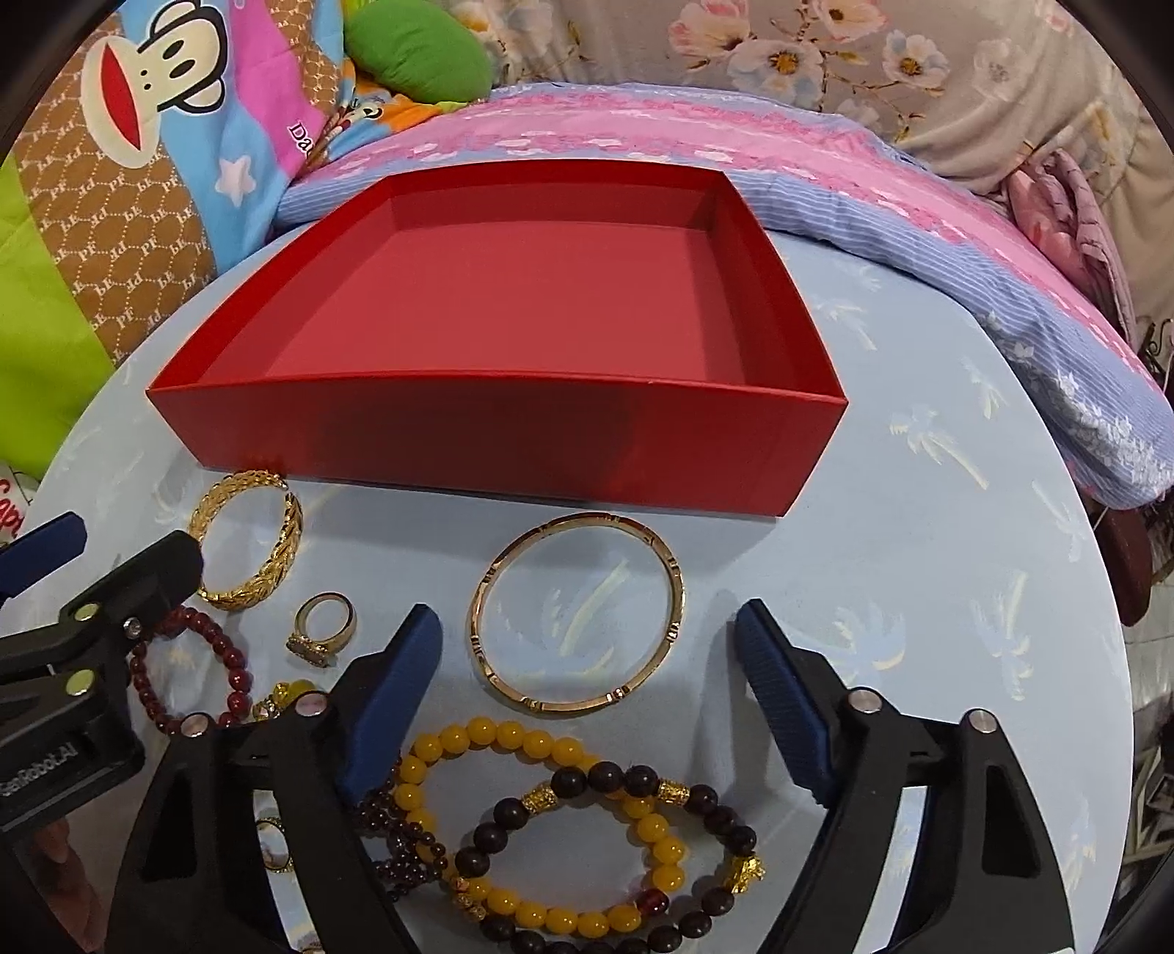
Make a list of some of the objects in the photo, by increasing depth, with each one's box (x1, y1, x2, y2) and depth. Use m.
1. black bead bracelet: [357, 785, 449, 902], 0.076 m
2. yellow bead bracelet: [390, 716, 688, 937], 0.079 m
3. black bead bracelet: [454, 762, 765, 954], 0.086 m
4. gold ring: [252, 680, 317, 721], 0.096 m
5. gold ring: [286, 592, 357, 669], 0.106 m
6. gold ring: [187, 470, 303, 611], 0.121 m
7. red open box: [147, 160, 847, 514], 0.192 m

